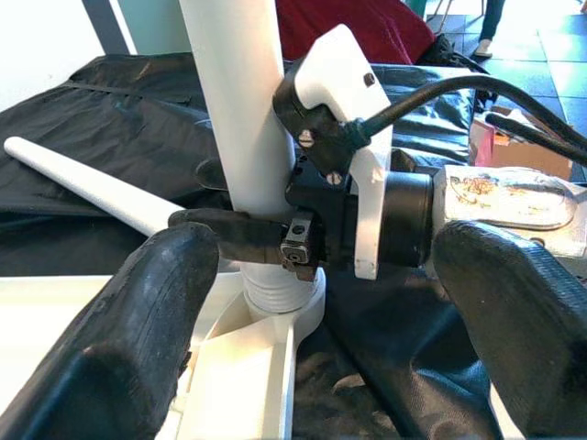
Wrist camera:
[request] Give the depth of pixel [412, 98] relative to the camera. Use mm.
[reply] Around 143 mm.
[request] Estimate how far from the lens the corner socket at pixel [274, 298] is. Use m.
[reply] Roughly 0.236 m from the viewpoint.
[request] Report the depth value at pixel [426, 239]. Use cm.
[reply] Maybe 17.2 cm.
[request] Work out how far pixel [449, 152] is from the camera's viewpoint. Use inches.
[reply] The camera is 16.6 in from pixel [449, 152].
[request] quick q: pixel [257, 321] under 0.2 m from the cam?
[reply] no
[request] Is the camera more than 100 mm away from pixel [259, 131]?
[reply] yes
